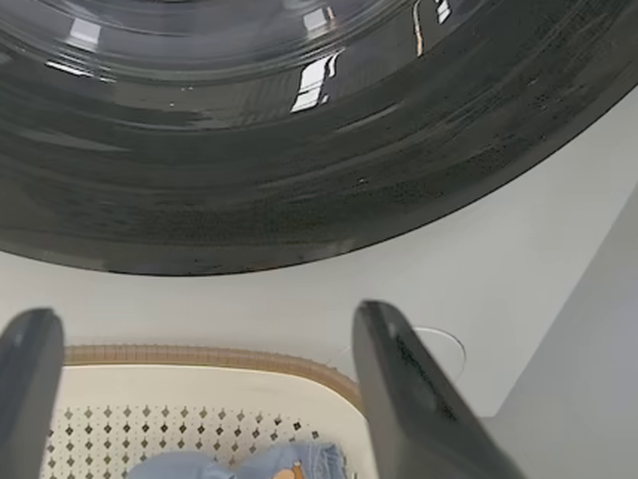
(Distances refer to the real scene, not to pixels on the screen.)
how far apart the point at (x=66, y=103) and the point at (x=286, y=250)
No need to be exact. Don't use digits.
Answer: One hundred twenty-six millimetres
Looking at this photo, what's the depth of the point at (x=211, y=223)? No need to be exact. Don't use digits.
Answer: Three hundred forty-six millimetres
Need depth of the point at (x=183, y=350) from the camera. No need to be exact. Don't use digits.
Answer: Four hundred thirty-nine millimetres
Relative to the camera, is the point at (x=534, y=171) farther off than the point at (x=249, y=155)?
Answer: Yes
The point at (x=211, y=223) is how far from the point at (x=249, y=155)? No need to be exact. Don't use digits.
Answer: Thirty-eight millimetres
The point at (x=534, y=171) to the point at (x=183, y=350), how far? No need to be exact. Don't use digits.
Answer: Two hundred twenty-six millimetres
